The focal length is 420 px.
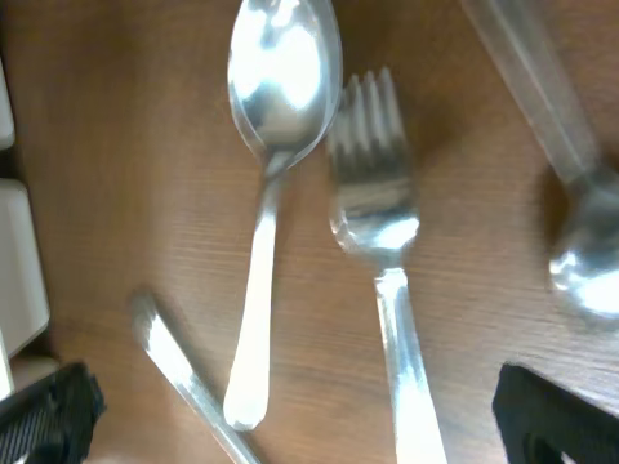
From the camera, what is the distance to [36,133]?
210 millimetres

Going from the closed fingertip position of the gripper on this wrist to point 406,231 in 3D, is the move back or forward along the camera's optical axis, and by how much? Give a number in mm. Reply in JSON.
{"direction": "forward", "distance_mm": 70}

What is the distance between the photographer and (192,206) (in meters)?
0.19

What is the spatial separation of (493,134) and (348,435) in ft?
0.47

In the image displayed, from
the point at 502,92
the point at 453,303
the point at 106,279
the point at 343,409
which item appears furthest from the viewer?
the point at 106,279

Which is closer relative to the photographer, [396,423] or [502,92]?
[502,92]

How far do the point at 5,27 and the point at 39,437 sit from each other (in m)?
0.22

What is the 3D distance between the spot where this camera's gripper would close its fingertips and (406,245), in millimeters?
88

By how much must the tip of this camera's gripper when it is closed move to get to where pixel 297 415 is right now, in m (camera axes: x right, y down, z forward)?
(-0.002, 0.054, 0.106)

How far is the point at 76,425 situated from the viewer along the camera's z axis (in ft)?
0.28

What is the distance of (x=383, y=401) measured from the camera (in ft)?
0.61

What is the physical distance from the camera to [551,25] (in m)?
0.14

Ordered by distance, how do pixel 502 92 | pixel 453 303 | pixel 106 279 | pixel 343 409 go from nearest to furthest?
pixel 502 92, pixel 453 303, pixel 343 409, pixel 106 279

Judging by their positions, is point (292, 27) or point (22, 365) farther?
point (22, 365)

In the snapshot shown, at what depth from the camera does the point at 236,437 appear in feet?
0.71

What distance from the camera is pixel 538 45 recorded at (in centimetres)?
13.8

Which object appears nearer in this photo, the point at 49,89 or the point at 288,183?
the point at 288,183

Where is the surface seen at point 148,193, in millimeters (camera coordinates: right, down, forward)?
(-77, -18, 198)

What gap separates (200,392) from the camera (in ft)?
0.71

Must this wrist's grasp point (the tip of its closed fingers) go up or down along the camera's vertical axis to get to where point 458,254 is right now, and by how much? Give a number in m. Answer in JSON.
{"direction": "up", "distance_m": 0.026}

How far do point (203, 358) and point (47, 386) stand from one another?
140 millimetres

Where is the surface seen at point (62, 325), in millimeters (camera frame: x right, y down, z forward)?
(-144, 55, 237)

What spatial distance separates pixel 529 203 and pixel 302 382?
0.12 metres

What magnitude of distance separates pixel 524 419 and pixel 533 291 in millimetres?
83

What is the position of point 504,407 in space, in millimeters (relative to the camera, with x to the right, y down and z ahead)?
(43, 38, 93)

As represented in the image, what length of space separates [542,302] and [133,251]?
183 mm

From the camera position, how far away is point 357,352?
7.23 inches
